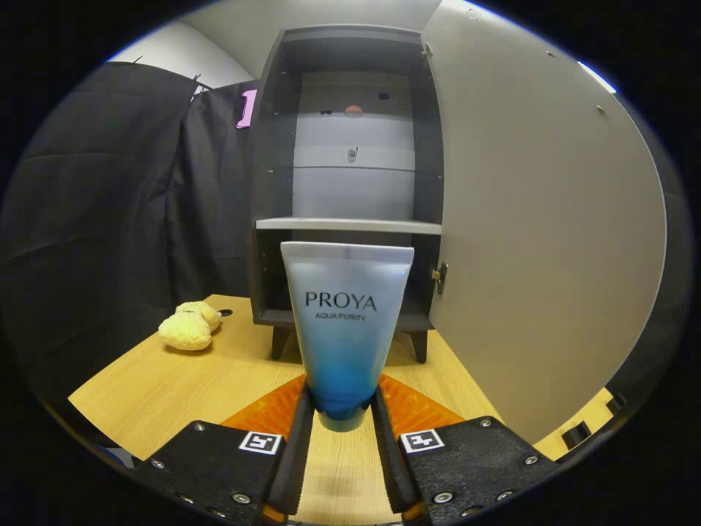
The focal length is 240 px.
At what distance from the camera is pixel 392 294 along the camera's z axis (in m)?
0.083

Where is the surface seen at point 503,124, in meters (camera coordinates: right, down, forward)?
(0.191, -0.201, 0.202)

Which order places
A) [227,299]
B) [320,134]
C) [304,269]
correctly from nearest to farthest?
[304,269] → [320,134] → [227,299]

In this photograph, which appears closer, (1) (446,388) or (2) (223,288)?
(1) (446,388)

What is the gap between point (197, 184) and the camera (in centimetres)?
78.7

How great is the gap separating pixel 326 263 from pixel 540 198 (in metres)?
0.234

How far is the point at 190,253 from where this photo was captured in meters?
0.821

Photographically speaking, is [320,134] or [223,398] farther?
[320,134]

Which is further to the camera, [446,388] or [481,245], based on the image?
[446,388]

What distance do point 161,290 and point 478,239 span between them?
1.074 metres

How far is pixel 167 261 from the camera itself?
0.796 m

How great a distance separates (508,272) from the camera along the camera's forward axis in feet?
0.755

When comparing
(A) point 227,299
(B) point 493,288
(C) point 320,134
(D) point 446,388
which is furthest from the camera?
(A) point 227,299

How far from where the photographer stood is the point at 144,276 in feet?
2.221

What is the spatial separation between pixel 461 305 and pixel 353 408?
0.277 metres

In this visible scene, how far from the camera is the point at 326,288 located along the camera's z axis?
0.268 feet

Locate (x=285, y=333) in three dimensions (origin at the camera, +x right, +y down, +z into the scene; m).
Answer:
(-0.128, 0.160, 0.445)

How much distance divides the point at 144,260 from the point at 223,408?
0.769 metres

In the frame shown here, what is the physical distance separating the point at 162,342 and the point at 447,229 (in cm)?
70.2

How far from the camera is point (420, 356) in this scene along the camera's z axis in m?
0.457

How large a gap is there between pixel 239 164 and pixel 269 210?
59.6 centimetres

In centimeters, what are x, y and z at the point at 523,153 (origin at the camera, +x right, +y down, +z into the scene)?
(19.2, -14.2, 18.5)

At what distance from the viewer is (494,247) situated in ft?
0.848
